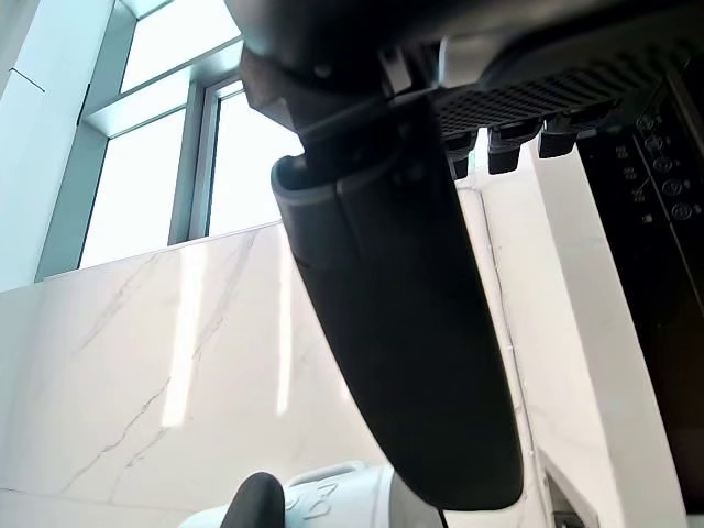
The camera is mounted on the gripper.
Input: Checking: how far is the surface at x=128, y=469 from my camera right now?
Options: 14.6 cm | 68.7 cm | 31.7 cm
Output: 68.7 cm
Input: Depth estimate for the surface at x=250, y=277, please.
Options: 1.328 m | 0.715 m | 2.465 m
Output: 0.715 m
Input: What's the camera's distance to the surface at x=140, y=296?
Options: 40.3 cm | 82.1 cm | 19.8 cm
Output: 82.1 cm
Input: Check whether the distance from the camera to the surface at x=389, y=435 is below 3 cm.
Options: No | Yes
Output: No
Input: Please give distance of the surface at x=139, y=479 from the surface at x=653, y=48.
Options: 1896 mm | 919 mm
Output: 919 mm
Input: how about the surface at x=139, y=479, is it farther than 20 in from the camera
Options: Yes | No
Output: Yes
